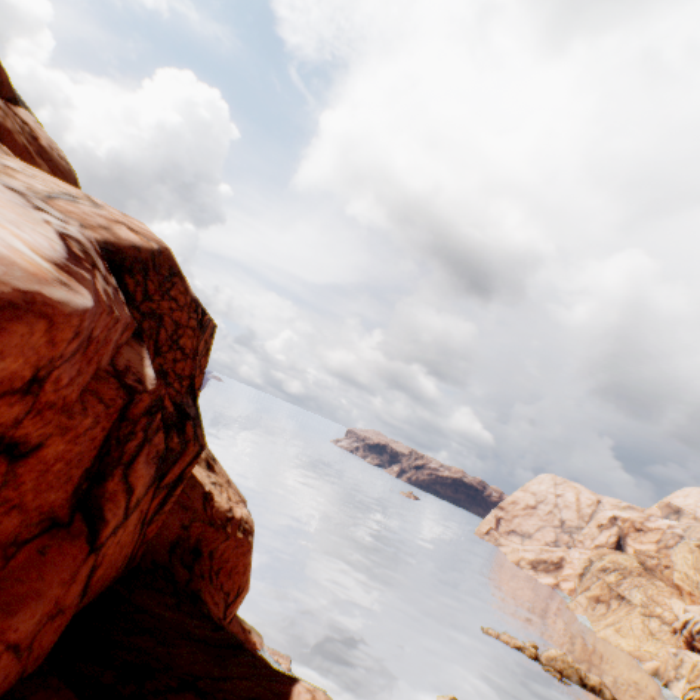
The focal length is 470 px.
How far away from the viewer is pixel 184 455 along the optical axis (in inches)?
434

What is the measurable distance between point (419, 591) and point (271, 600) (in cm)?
3261

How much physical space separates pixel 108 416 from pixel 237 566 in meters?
12.4

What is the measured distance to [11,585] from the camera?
620 cm

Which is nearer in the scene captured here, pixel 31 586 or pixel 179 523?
pixel 31 586

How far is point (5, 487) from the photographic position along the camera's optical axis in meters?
5.81

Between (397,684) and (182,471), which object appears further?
(397,684)

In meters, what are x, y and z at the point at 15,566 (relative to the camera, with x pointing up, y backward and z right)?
(-3.06, -6.32, -4.75)

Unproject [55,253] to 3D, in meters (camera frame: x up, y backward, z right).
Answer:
(1.35, -6.34, -4.15)

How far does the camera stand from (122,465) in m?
8.47

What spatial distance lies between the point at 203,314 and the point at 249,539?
9.98 metres

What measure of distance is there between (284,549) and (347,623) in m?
16.6

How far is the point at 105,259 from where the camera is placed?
32.1 ft

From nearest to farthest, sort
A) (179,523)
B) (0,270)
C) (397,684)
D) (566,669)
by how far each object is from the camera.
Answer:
(0,270)
(179,523)
(397,684)
(566,669)

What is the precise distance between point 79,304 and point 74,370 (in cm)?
115

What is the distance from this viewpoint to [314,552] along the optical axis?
228 ft

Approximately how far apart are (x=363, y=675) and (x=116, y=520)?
43699mm

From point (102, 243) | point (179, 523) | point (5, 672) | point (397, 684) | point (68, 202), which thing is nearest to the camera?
point (5, 672)

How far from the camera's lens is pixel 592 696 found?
62430 millimetres

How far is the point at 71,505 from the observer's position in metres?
7.40

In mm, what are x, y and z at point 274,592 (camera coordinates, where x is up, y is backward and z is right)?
(-26519, -50949, -8448)

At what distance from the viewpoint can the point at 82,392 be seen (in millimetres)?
7053

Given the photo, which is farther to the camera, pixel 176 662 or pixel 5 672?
pixel 176 662
